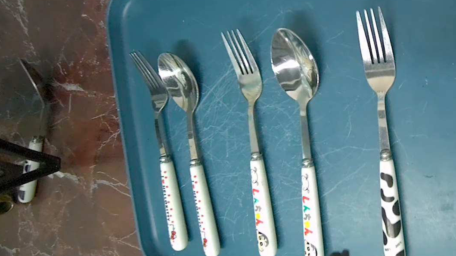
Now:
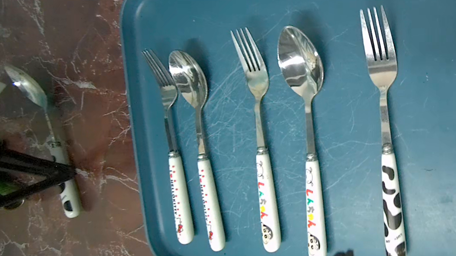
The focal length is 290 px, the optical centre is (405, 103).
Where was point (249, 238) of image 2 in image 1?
[244, 244]
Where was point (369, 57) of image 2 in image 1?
[366, 61]
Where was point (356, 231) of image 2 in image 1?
[354, 238]
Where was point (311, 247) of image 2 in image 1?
[308, 255]
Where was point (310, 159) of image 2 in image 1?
[306, 165]
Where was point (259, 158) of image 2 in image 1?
[253, 164]
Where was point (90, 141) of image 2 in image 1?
[79, 145]
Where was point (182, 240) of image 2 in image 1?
[175, 247]
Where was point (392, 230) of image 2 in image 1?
[391, 238]
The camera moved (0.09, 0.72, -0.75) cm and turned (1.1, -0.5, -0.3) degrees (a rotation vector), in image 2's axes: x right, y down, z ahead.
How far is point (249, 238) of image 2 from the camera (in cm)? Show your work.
In image 1: (244, 244)
Lens distortion: small, but non-square pixels can throw off triangulation
Depth ≈ 27.4 cm
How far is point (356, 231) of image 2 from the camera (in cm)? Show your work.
In image 1: (354, 238)
Lens distortion: small, but non-square pixels can throw off triangulation
Depth ≈ 24.0 cm
